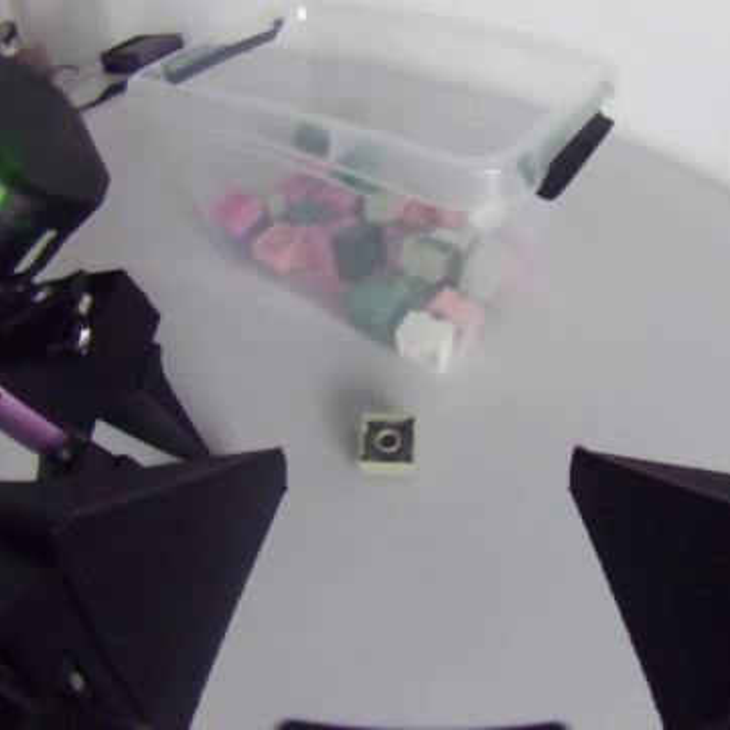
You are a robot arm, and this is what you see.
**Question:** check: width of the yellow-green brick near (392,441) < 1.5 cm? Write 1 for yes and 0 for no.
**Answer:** 0

